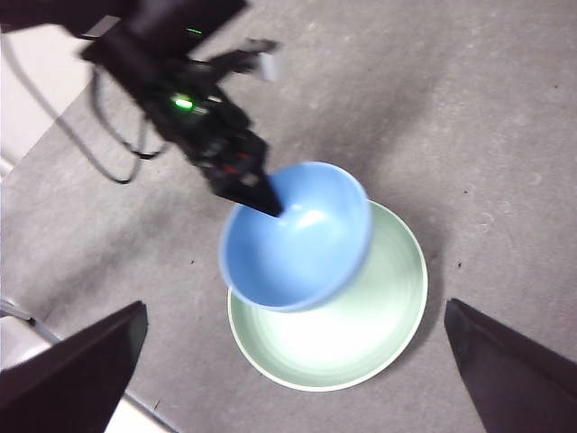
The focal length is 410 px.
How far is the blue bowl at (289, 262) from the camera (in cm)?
32.9
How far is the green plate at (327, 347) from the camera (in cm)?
37.6
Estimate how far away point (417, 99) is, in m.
0.506
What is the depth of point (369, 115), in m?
0.521
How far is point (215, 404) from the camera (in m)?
0.394
